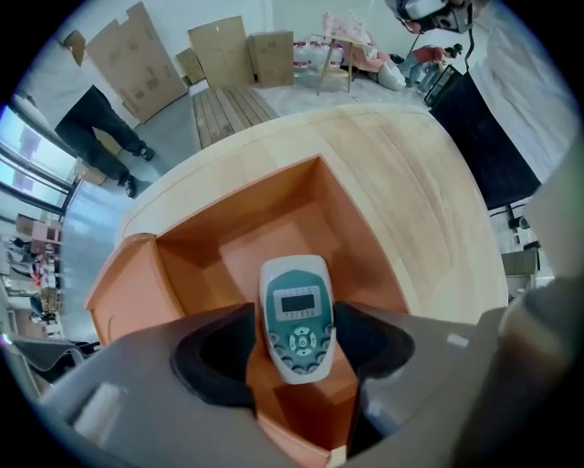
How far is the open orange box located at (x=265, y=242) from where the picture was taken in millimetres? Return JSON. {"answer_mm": 149}
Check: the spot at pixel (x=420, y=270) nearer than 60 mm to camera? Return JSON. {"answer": false}
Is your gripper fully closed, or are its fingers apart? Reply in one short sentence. The gripper's fingers are apart, with a handheld device between them.
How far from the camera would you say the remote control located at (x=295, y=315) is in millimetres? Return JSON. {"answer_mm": 89}
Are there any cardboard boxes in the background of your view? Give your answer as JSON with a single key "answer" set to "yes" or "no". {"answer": "yes"}
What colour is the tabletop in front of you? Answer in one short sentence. The tabletop is a light wood colour.
